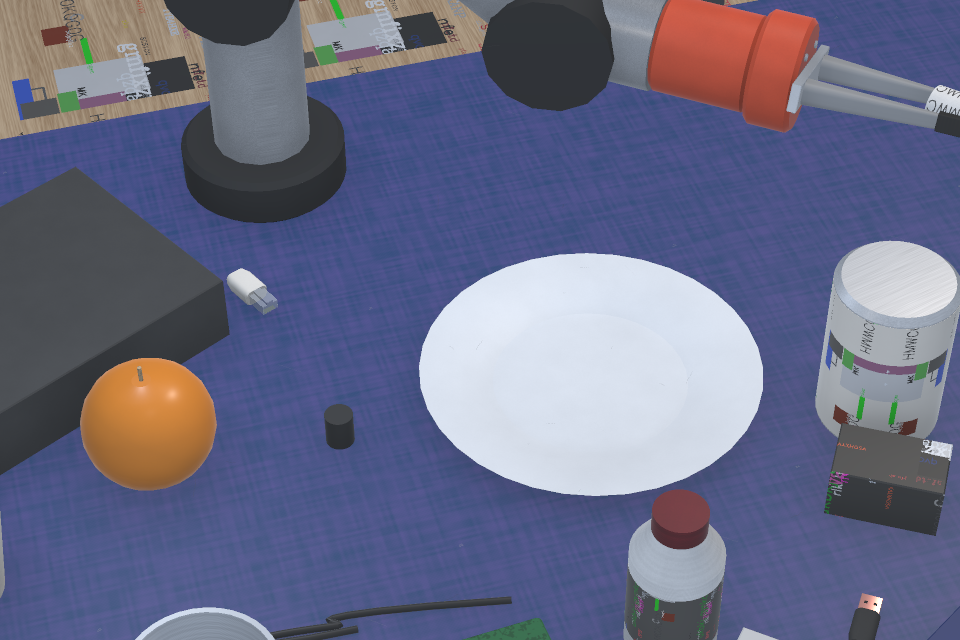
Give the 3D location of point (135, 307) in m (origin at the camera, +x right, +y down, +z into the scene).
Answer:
(-0.211, -0.008, 1.266)

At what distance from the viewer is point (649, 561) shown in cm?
107.5

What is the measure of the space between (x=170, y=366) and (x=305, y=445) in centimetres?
10.0

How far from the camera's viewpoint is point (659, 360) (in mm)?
1291

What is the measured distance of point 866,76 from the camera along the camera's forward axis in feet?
4.335

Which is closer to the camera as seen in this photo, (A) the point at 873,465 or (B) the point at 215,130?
(A) the point at 873,465

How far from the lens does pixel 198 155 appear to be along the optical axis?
1.394 metres

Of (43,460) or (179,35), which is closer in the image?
(43,460)

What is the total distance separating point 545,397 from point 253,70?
0.287m

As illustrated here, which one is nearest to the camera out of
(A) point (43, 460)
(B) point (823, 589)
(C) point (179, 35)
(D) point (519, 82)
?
(B) point (823, 589)

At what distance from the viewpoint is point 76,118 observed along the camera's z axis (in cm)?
299.7

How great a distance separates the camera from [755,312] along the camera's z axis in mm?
1328

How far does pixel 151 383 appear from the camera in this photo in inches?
46.60

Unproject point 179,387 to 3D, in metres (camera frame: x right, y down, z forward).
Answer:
(-0.173, 0.039, 1.188)

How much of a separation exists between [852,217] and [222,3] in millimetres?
445

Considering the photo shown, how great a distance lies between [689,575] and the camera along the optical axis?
1.070 m

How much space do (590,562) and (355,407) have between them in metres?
0.187
